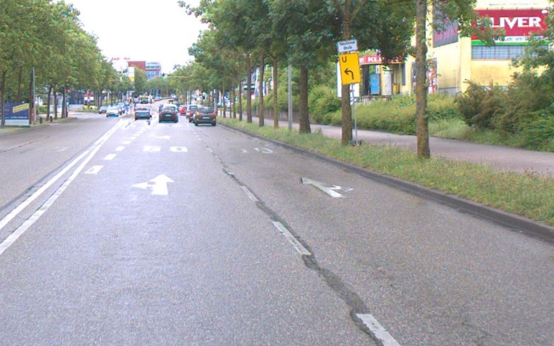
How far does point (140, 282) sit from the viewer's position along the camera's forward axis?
8.38 m

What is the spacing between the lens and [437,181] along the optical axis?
1835cm

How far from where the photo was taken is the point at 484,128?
37.2 meters

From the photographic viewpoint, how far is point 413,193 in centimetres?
1820

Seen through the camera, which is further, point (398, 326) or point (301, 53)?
point (301, 53)

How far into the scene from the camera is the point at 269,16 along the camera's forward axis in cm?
3939

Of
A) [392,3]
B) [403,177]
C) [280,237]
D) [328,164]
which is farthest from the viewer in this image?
[392,3]

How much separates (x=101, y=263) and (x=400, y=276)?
115 inches

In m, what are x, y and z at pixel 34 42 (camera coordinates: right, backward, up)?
(-13.30, -51.09, 6.83)

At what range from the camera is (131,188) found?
18.2m

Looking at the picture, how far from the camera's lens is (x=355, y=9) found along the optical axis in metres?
36.6

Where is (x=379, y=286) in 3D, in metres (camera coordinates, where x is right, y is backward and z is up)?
(0.90, -8.62, -0.96)

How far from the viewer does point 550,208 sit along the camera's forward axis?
13163 mm

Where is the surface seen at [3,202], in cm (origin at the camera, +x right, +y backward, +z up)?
(-443, -1515, -47)

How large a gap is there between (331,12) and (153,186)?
63.8ft

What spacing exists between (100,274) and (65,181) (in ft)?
35.8

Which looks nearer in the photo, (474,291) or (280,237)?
(474,291)

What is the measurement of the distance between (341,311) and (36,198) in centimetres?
940

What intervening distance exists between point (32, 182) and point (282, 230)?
28.1 ft

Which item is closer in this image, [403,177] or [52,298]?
[52,298]

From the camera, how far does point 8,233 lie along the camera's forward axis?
1139 cm

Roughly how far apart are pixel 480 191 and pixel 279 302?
8.95 metres

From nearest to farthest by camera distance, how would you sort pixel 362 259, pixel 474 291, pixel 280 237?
1. pixel 474 291
2. pixel 362 259
3. pixel 280 237
